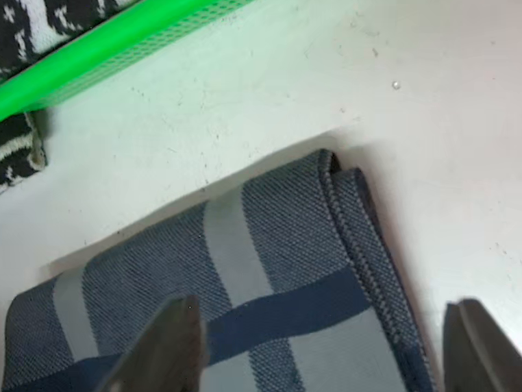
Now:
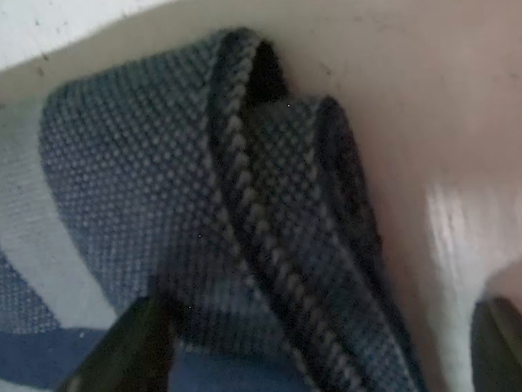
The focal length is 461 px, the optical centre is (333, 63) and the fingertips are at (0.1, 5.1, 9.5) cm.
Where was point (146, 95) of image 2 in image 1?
[292, 171]
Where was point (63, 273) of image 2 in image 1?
[243, 268]
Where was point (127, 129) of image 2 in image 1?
[286, 183]
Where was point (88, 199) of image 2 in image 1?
[267, 214]
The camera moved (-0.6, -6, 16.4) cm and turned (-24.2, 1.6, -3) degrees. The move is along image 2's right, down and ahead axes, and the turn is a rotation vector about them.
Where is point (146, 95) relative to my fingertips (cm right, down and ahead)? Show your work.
Match in image 1: (292, 171)
Lens distortion: small, but non-square pixels can throw off triangulation
Depth ≈ 9.1 cm
Right of the camera = (x - centre x) * depth / focal length = (146 - 333) * 9.1 / 461 = -3.7 cm
Down from the camera = (y - centre y) * depth / focal length = (95 - 63) * 9.1 / 461 = 0.6 cm
From the fingertips = (right, down, depth) - fingertips = (-3.7, 0.6, 9.1) - (0.1, 5.1, 9.5) = (-3.8, -4.5, -0.4) cm
Is that point where the fingertips would close? no
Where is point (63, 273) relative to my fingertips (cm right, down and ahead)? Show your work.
Match in image 1: (243, 268)
Lens distortion: small, but non-square pixels can throw off triangulation
Depth ≈ 11.1 cm
Right of the camera ≈ -6.5 cm
Down from the camera ≈ 4.7 cm
From the fingertips = (right, down, depth) - fingertips = (-6.5, 4.7, 11.1) - (0.1, 5.1, 9.5) = (-6.6, -0.4, 1.6) cm
Is that point where the fingertips would close? no
